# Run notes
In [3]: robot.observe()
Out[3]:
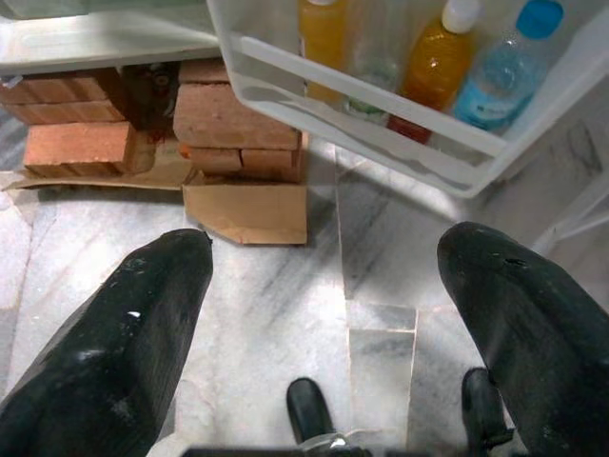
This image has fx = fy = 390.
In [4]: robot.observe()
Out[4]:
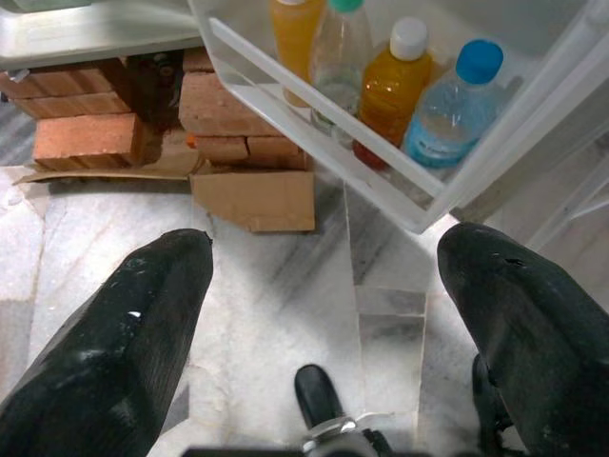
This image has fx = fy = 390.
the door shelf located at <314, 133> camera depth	17.3 inches.
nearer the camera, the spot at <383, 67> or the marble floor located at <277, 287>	The spot at <383, 67>.
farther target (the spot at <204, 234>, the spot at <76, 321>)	The spot at <204, 234>.
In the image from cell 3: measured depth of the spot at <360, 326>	27.8 inches.
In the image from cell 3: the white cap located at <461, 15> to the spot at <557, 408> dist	14.2 inches.
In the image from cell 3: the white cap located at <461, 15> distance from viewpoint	13.2 inches.
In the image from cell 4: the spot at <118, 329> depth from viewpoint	2.3 inches.
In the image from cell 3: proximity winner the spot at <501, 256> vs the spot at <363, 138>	The spot at <501, 256>.
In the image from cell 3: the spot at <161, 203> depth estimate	31.4 inches.
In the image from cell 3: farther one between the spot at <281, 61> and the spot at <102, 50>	The spot at <102, 50>.
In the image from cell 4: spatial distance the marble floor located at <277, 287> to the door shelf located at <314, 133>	14.6 inches.
